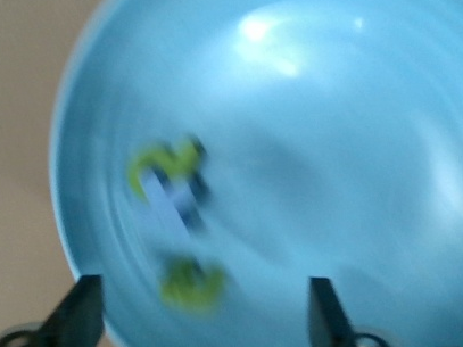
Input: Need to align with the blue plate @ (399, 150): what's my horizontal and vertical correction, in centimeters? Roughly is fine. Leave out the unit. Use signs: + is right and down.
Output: [7, -6]
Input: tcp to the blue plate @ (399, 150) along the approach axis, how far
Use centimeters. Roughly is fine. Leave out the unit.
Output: 1
